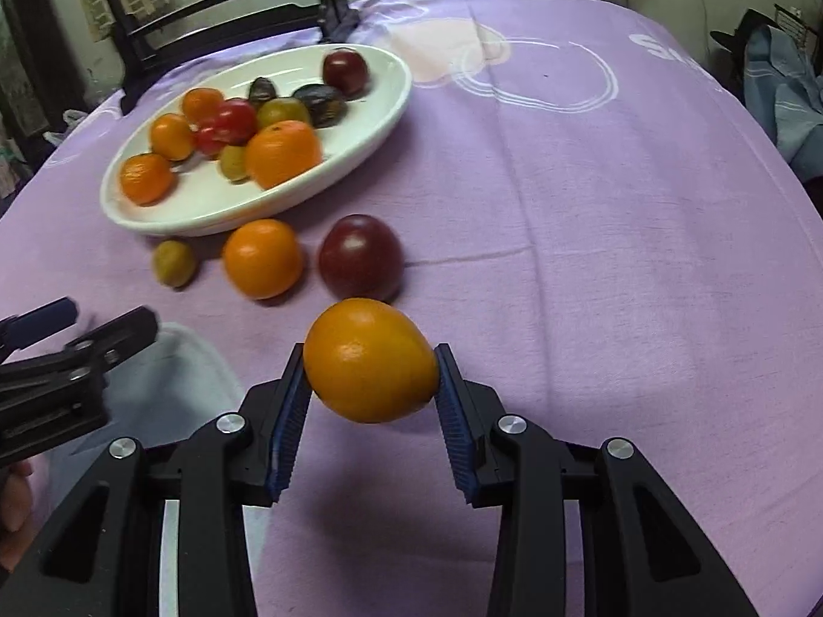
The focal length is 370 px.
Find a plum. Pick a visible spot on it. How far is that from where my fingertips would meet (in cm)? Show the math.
Where the fingertips would meet: pixel (376, 362), depth ~ 12.9 cm
Plum: pixel (360, 257), depth ~ 14.7 cm
Forward = object depth - fingertip depth = 14.7 - 12.9 = 1.8 cm
Right of the fingertips ~ -0.6 cm
Down from the fingertips ~ -3.7 cm
Straight-line distance = sqrt(forward**2 + right**2 + down**2) = sqrt(1.8**2 + (-0.6)**2 + (-3.7)**2) = 4.2 cm
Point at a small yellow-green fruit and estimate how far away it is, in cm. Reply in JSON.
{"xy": [173, 262], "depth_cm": 18.2}
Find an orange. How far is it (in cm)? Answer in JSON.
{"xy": [371, 362], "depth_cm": 9.4}
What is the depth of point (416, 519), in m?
0.107
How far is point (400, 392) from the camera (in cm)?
9.5
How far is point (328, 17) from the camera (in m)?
0.363
